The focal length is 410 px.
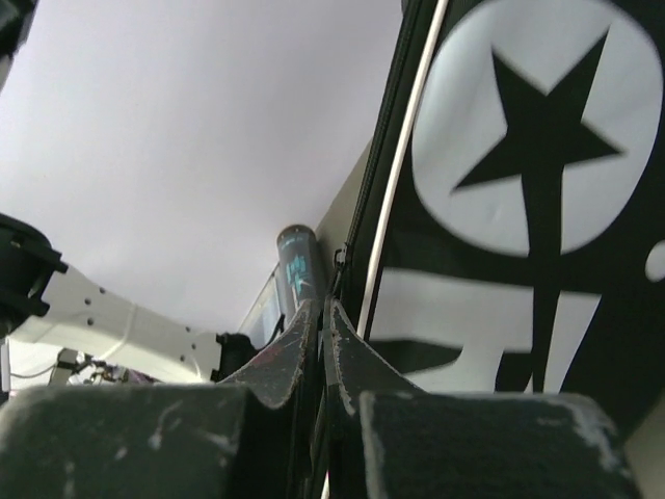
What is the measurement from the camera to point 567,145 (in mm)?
169

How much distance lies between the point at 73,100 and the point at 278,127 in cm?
29.5

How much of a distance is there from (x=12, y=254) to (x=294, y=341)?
1.168ft

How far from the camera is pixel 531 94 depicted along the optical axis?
6.30 inches

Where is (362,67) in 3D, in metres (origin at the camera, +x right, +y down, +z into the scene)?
(0.046, -0.285, 0.622)

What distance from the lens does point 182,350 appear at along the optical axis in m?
0.45

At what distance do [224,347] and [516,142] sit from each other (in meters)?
0.42

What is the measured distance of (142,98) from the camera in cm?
59.2

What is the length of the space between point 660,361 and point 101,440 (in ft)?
0.85

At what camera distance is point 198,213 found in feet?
2.35

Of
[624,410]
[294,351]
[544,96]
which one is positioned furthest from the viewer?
[624,410]

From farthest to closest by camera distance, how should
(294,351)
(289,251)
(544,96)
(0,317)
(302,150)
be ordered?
(302,150) > (289,251) > (0,317) > (544,96) > (294,351)

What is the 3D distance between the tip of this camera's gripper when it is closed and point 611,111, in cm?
14.4

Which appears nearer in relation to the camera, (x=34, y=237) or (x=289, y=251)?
(x=34, y=237)

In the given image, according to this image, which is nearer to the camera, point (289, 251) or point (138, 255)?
point (289, 251)

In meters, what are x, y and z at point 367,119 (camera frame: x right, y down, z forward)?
(0.058, -0.221, 0.670)

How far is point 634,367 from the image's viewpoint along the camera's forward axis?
20.8 cm

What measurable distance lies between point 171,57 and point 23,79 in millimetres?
199

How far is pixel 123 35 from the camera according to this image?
543mm

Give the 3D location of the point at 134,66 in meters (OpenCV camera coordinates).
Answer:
(-0.278, -0.262, 0.566)

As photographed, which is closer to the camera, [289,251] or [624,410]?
[624,410]

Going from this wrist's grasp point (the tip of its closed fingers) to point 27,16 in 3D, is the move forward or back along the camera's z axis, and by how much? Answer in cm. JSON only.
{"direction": "forward", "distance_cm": 7.1}

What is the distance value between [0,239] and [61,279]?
58 millimetres

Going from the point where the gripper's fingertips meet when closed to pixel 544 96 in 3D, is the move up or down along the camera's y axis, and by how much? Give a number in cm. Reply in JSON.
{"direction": "up", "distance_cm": 8.3}

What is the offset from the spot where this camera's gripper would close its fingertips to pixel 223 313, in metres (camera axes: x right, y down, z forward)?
(-0.226, 0.108, 0.711)

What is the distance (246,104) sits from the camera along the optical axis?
62.4 cm

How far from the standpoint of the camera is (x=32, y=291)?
354 millimetres
